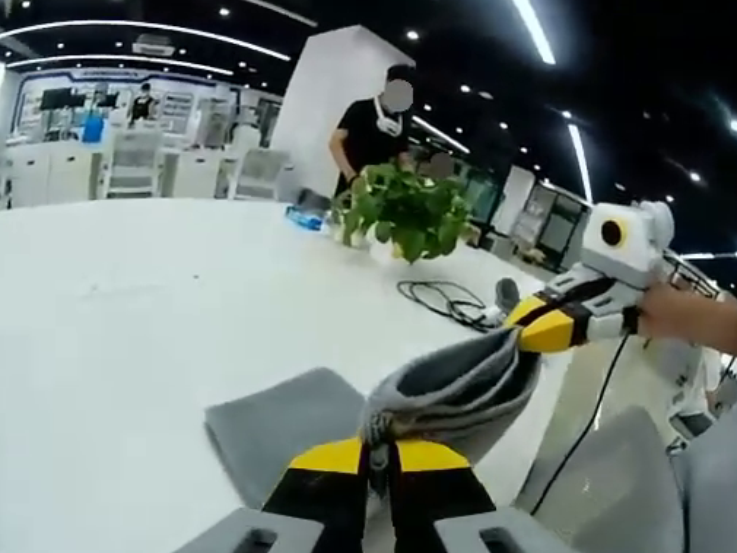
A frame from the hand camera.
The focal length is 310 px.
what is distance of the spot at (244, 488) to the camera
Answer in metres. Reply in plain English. The spot at (244, 488) lies at roughly 0.210 meters from the camera.
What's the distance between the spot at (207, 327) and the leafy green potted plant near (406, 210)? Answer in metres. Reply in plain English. From the spot at (207, 327) to the leafy green potted plant near (406, 210) it is 0.553 meters.
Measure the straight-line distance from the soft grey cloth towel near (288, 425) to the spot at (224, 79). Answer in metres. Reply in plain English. The vector from the soft grey cloth towel near (288, 425) to the spot at (224, 79) has a length of 6.671 meters.
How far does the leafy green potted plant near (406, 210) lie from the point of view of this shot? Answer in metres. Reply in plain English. The camera is separated from the leafy green potted plant near (406, 210) by 0.777 meters.
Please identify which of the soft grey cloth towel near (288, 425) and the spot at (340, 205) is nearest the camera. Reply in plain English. Of the soft grey cloth towel near (288, 425) and the spot at (340, 205), the one in front from the camera's view is the soft grey cloth towel near (288, 425).
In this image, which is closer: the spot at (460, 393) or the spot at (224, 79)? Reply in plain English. Between the spot at (460, 393) and the spot at (224, 79), the one more in the foreground is the spot at (460, 393).
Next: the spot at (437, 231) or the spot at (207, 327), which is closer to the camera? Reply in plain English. Of the spot at (437, 231) and the spot at (207, 327), the lower depth value goes to the spot at (207, 327).
